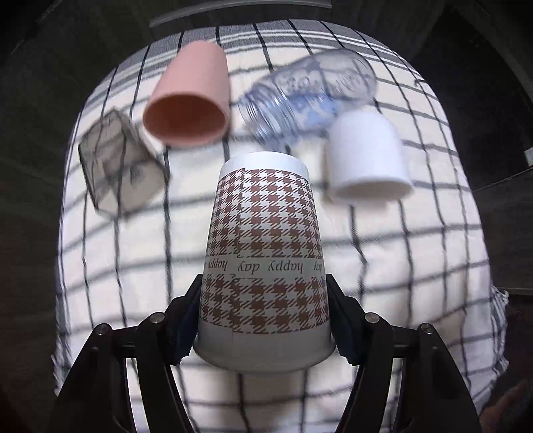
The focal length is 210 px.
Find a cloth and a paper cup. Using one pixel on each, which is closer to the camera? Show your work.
Cloth: at (411, 257), depth: about 16.6 cm
Paper cup: at (265, 313), depth: about 6.9 cm
Comparison: 6.9 < 16.6
Closer to the camera: paper cup
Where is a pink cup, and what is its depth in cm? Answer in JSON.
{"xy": [187, 107], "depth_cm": 15.5}
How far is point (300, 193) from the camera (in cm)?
9.2
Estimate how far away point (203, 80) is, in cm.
12.3
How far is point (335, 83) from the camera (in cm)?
12.8
